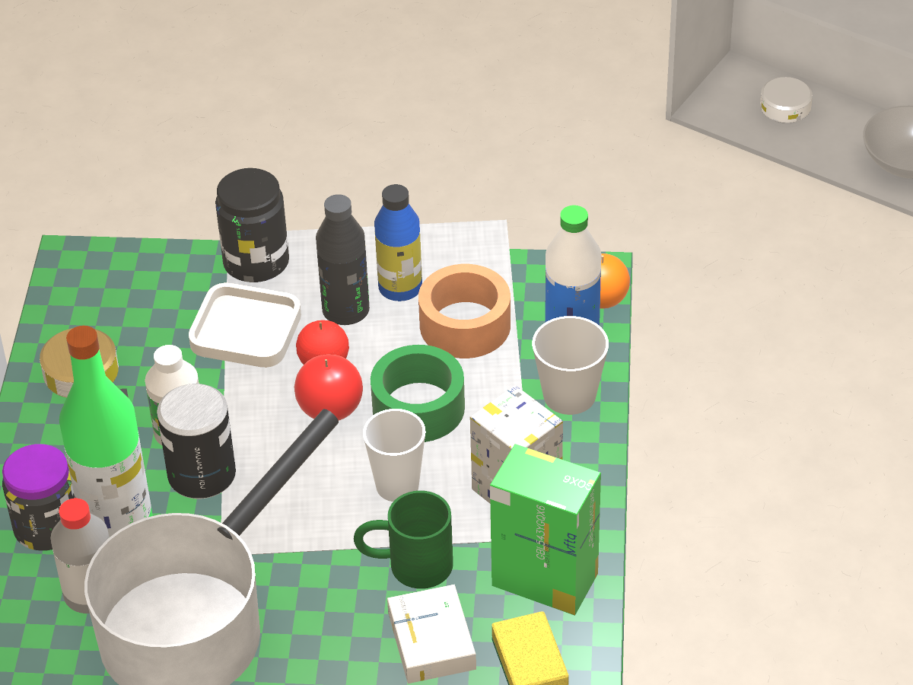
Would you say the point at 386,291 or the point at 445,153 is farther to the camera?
the point at 445,153

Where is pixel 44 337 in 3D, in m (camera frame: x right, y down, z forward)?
(-0.473, -0.006, 2.803)

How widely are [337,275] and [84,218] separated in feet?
4.27

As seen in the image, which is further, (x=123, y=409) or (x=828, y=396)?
(x=828, y=396)

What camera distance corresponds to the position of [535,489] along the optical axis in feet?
7.92

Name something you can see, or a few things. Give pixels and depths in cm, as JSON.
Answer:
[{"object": "box", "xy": [431, 634], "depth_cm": 246.2}]

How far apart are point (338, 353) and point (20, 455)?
0.38m

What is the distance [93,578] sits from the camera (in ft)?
8.06

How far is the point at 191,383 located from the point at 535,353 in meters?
0.37

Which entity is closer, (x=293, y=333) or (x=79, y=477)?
(x=79, y=477)

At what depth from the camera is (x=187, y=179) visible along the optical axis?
13.176 ft

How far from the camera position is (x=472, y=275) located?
279.4 centimetres

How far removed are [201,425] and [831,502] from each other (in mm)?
1255

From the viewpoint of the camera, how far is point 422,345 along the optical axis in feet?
8.90

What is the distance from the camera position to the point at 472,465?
2.60m

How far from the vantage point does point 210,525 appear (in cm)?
248.9

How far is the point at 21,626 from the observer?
99.00 inches

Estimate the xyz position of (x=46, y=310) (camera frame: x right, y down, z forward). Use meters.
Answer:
(-0.476, -0.037, 2.834)
